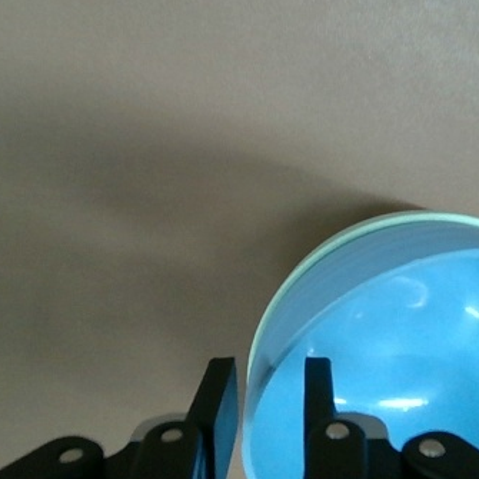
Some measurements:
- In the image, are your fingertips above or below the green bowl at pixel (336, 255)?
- In the image, the fingertips are below the green bowl at pixel (336, 255).
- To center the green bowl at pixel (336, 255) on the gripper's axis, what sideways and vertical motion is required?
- The gripper should go 2.2 cm right and 3.3 cm up.
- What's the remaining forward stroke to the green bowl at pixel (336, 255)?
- 3.5 cm along the approach axis.
